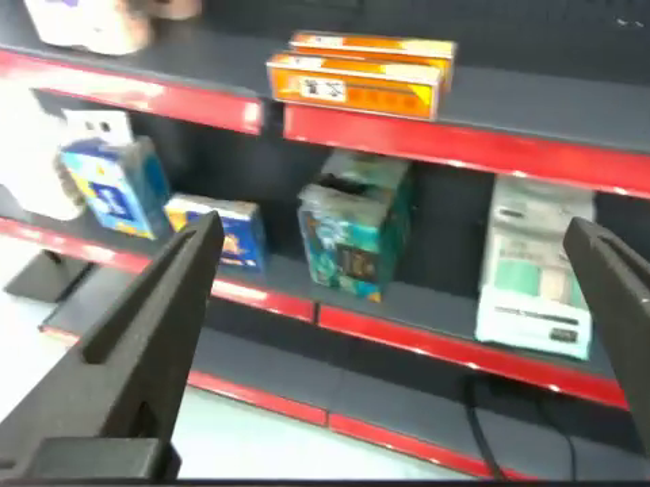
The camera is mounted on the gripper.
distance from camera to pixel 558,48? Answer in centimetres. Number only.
55.8
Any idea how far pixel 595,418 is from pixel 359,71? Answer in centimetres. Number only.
94.7
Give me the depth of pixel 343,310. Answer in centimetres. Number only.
76.5
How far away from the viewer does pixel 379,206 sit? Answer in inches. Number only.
26.1
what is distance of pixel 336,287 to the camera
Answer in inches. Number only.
31.2
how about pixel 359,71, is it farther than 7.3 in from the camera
yes
